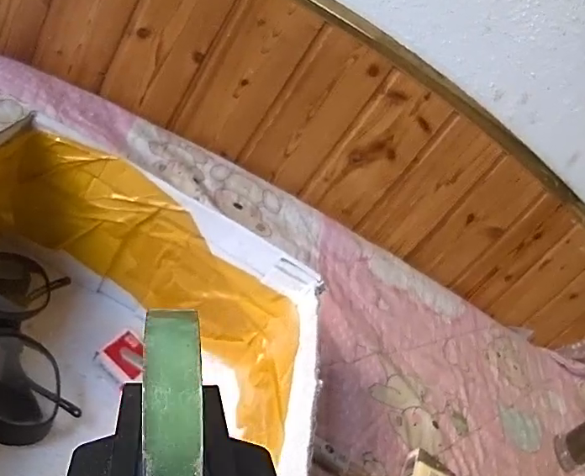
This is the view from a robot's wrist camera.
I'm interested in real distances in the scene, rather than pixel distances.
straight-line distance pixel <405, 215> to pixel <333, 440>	344 millimeters
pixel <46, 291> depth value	339 millimeters
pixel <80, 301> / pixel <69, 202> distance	78 millimeters
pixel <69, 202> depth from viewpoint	332 millimeters
